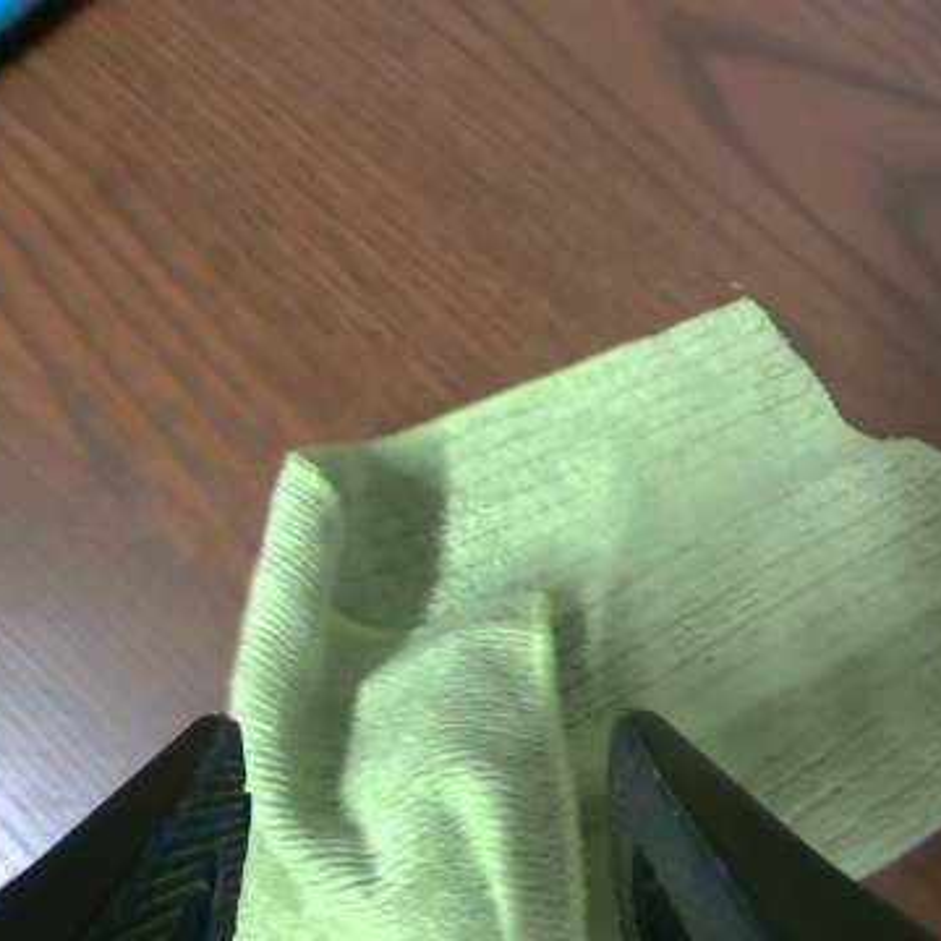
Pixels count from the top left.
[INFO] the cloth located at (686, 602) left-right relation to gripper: Right
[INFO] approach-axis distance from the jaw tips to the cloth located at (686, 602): 5 in
